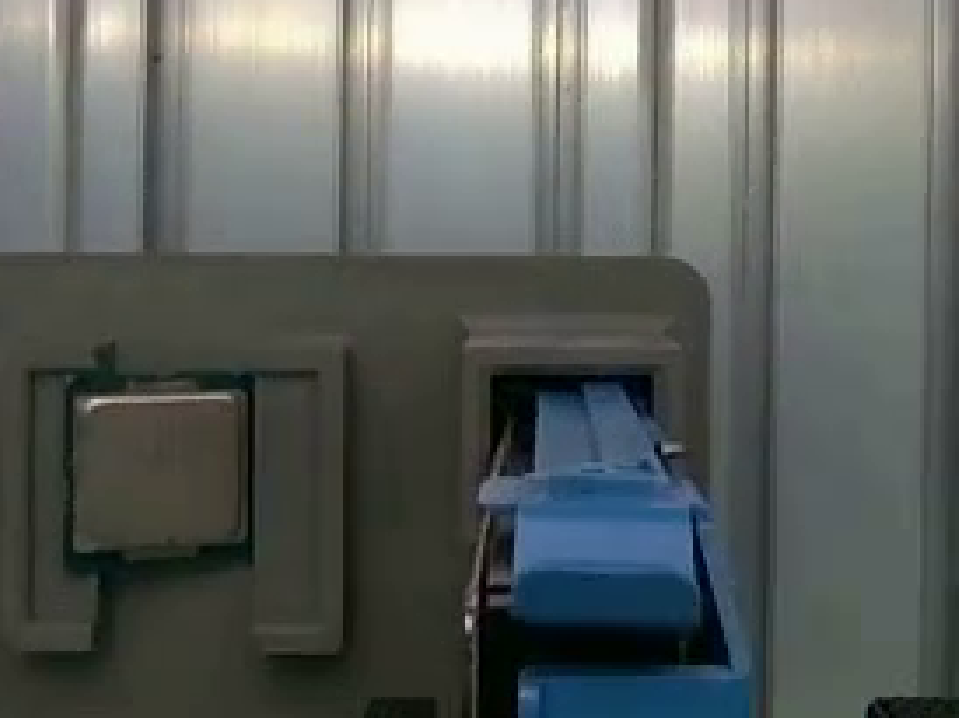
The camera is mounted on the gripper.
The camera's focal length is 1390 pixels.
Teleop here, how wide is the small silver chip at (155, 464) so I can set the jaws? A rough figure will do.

0.03 metres

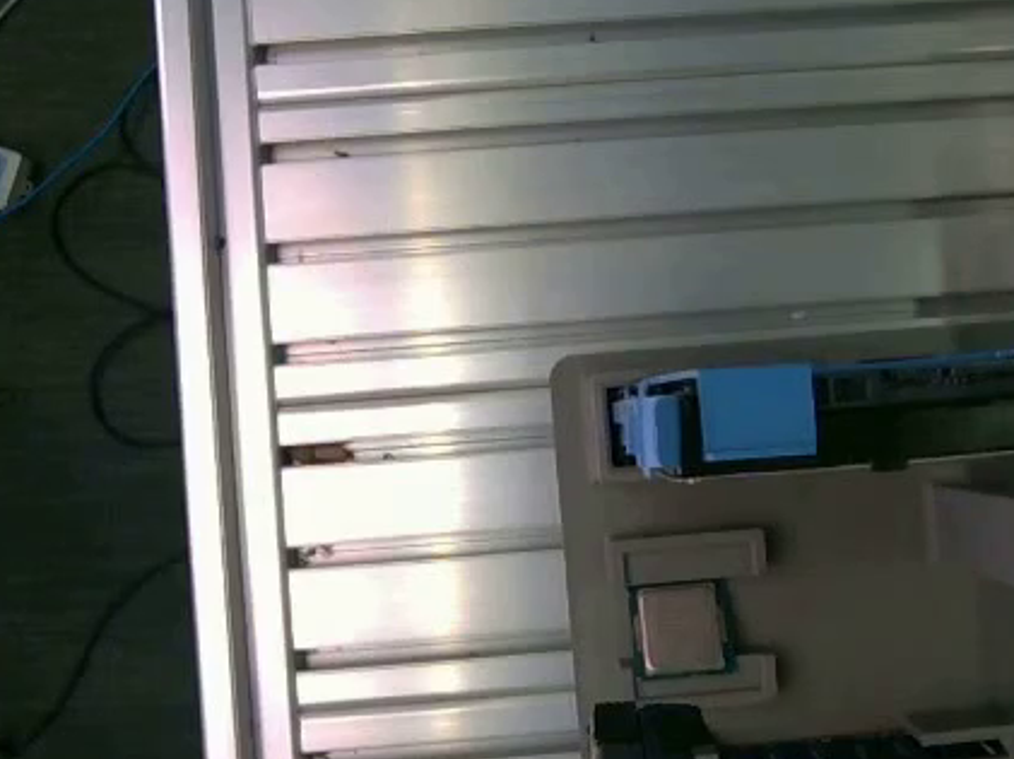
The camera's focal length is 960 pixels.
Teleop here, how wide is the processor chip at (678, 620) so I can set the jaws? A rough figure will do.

0.03 metres

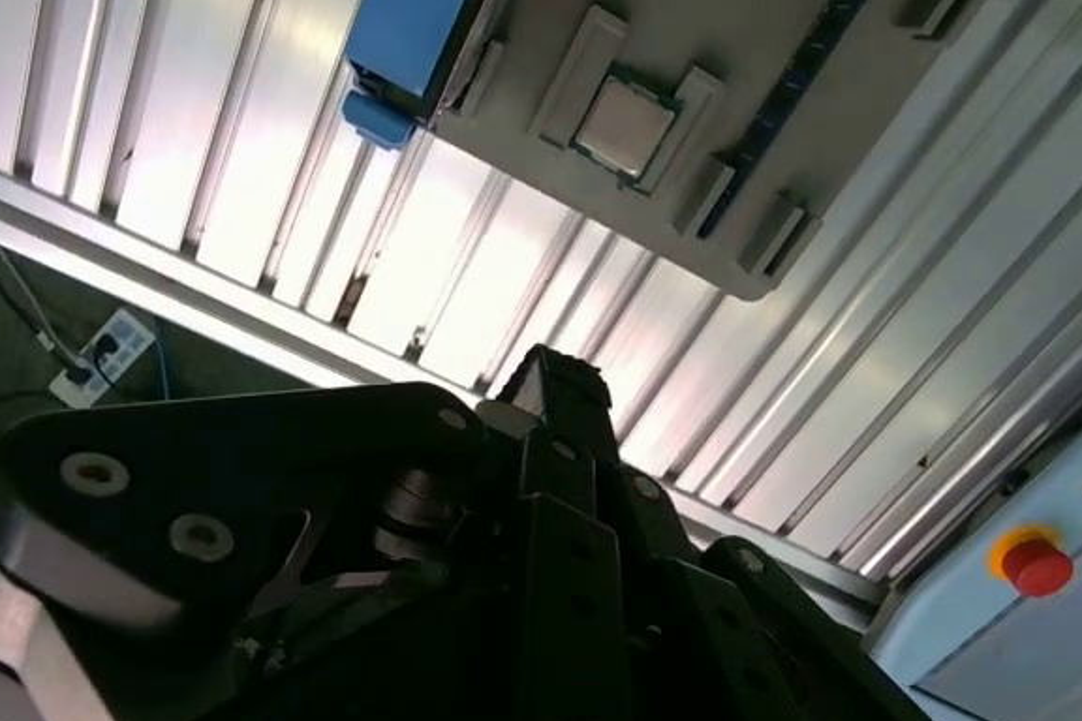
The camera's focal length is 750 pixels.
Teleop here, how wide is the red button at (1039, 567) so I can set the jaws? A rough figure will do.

0.03 metres

